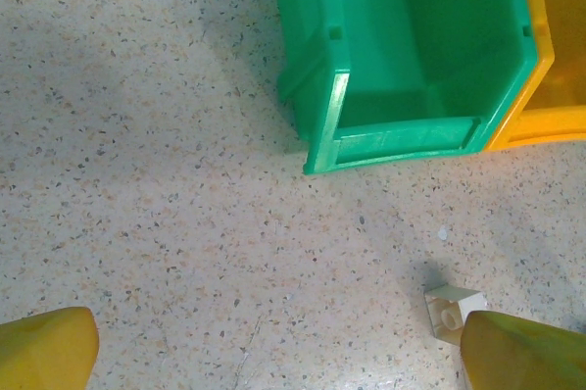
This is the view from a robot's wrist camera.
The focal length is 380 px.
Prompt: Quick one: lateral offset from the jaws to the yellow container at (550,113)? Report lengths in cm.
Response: Around 17.6 cm right.

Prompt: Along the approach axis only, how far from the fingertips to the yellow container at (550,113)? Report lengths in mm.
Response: The yellow container at (550,113): 177 mm.

